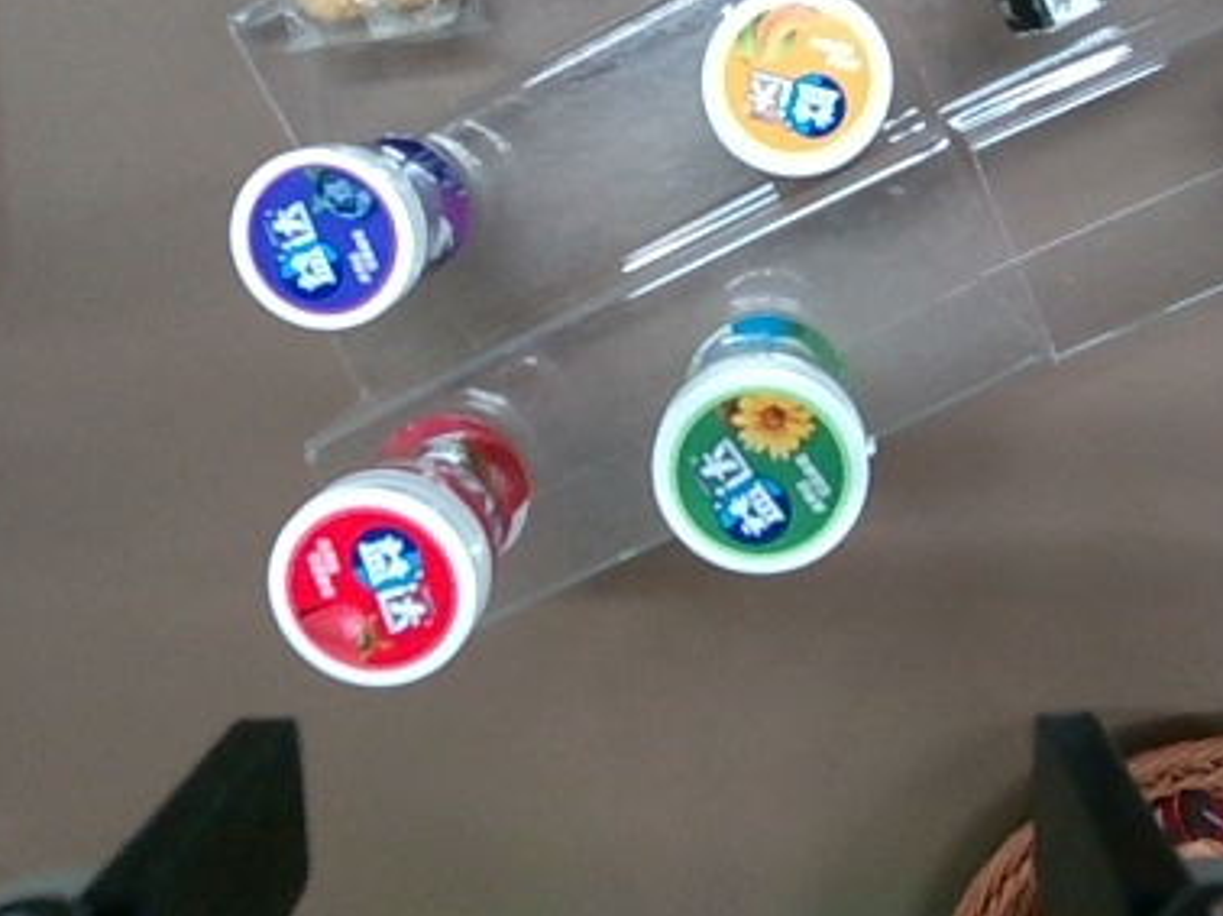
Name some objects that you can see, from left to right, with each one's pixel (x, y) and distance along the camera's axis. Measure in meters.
white round object: [312, 267]; 0.370 m
white round object: [383, 574]; 0.319 m
white round object: [681, 432]; 0.313 m

